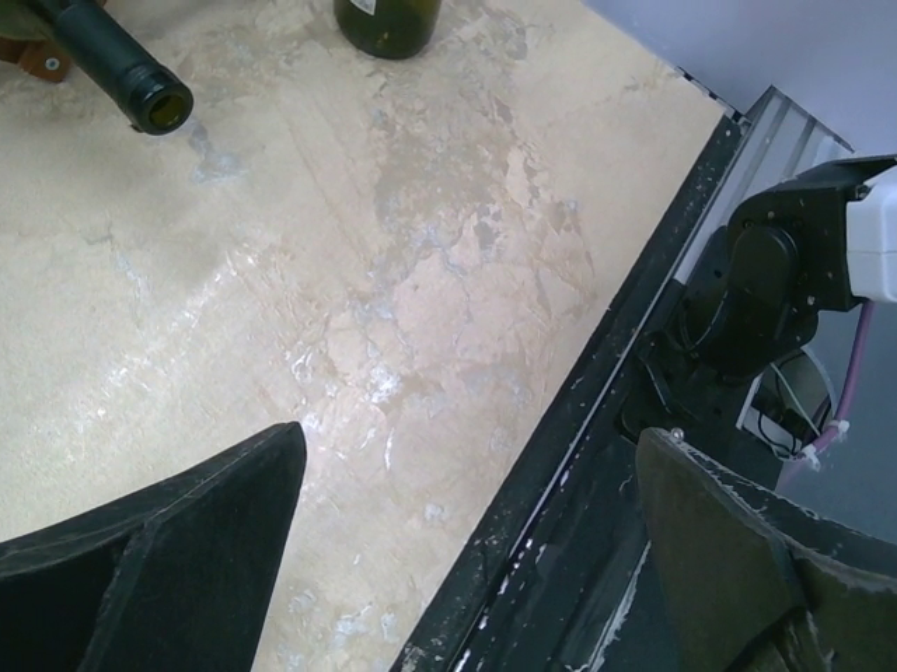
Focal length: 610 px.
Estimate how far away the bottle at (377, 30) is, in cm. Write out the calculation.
Physical size: about 6.5 cm
Edges: (341, 30), (433, 30)
Apparent size = 433 - 341 = 92 px
Depth = focal length * physical size / apparent size = 610 * 6.5 / 92 = 43.1 cm
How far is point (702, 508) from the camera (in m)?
0.101
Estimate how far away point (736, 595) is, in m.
0.087
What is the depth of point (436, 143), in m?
0.423
